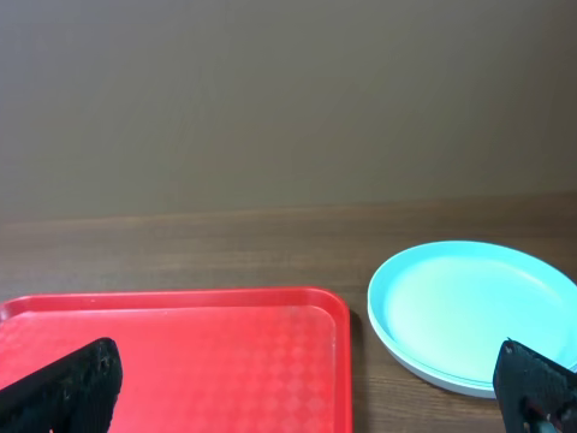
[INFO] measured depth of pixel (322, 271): 465 millimeters.
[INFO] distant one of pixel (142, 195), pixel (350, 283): Pixel (142, 195).
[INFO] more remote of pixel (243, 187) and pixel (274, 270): Pixel (243, 187).
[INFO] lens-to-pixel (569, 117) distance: 519 millimeters.
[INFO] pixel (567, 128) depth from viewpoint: 525 millimeters.
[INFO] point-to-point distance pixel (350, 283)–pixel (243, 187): 277 millimeters.
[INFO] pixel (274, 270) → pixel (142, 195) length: 319 millimeters.
